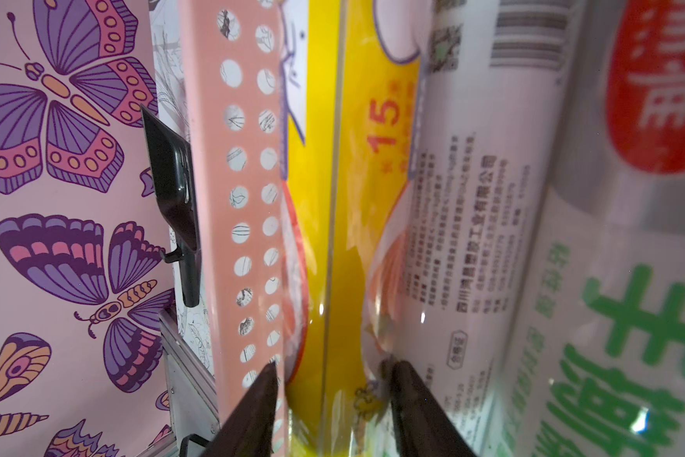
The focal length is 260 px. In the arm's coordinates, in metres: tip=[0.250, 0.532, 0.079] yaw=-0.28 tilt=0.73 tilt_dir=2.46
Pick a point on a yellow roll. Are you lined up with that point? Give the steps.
Yellow roll: pixel (325, 242)
Where the gripper would land, going straight down: (338, 378)
Gap right in the image ≈ 0.009 m, after correcting for the viewing angle (in raw pixels, the point is left of the landing spot)
Gap up in the image ≈ 0.052 m
Image right, in the arm's axes = (cos(yaw), sin(yaw)) = (cos(-0.28), sin(-0.28)) = (0.961, -0.276)
Image up, in the arm's axes = (-sin(yaw), cos(yaw)) = (0.276, 0.961)
Move = gap right * image right + gap up * image up = 0.009 * (0.961, -0.276) + 0.052 * (0.276, 0.961) = (0.023, 0.047) m
Goal = tip + move = (0.250, 0.532) + (0.023, 0.047) = (0.273, 0.579) m
Length of the move = sqrt(0.023^2 + 0.047^2) = 0.052 m
Lined up (within 0.02 m)? 0.052 >= 0.02, so no
